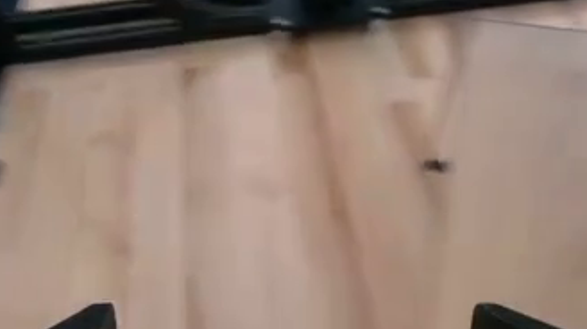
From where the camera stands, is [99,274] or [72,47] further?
[72,47]

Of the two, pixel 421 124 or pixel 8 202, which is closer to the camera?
pixel 8 202

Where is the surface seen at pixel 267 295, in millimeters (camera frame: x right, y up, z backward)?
(-20, -101, -436)

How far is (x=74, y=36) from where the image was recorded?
64.9 centimetres

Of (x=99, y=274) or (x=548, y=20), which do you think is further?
(x=548, y=20)

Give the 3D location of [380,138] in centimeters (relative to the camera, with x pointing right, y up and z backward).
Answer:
(7.9, 2.3, -54.9)

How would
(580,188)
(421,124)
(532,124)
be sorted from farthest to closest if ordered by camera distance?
(421,124)
(532,124)
(580,188)

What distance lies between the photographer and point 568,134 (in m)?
0.343

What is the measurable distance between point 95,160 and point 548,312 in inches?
16.19

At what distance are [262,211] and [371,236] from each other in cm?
9.3

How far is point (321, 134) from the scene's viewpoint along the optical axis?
552 mm

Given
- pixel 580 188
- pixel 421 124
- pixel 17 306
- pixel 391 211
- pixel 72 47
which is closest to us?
pixel 580 188

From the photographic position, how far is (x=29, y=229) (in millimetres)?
482

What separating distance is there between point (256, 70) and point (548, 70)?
0.315 meters

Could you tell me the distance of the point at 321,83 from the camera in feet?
1.983

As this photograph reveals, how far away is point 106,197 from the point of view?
1.660ft

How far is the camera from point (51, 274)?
17.78 inches

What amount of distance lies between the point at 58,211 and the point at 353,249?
0.847 feet

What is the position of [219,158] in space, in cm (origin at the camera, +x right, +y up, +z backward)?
(-6.9, 0.5, -53.6)

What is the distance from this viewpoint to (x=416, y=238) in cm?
47.1

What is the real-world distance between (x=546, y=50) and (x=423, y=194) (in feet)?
0.514

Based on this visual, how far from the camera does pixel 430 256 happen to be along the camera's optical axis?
1.504 feet

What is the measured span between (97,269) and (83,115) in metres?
0.192
